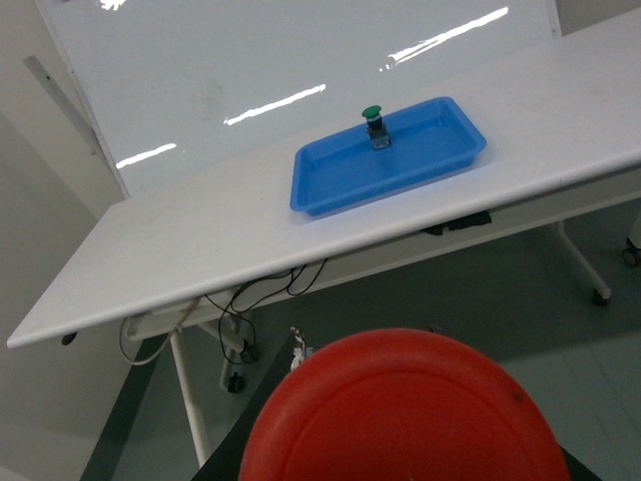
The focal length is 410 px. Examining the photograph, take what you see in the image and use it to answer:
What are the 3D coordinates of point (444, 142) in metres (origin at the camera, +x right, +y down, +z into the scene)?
(0.205, -0.192, 0.712)

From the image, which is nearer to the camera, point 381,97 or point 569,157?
point 569,157

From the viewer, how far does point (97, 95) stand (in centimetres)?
104.5

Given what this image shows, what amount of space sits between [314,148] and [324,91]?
22.6 centimetres

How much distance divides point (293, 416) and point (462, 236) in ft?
2.49

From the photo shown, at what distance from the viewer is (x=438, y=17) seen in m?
0.91

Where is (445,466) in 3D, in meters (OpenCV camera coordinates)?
(0.019, 0.035, 0.066)

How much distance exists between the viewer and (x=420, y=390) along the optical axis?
72 millimetres

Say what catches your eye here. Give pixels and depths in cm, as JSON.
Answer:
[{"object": "red button", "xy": [401, 411], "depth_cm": 7.1}]

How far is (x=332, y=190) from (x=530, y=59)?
20.76 inches

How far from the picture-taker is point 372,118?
2.415 feet

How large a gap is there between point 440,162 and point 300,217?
25.0cm

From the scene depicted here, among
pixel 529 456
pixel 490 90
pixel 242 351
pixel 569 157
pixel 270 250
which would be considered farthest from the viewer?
pixel 242 351

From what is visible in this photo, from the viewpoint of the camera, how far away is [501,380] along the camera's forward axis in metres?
0.07

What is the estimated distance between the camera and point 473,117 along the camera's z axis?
74.5 cm

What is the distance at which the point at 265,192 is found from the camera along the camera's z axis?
0.83 meters

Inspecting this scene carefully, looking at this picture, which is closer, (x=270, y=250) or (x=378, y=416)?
(x=378, y=416)

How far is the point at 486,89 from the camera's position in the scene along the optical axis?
2.666 feet
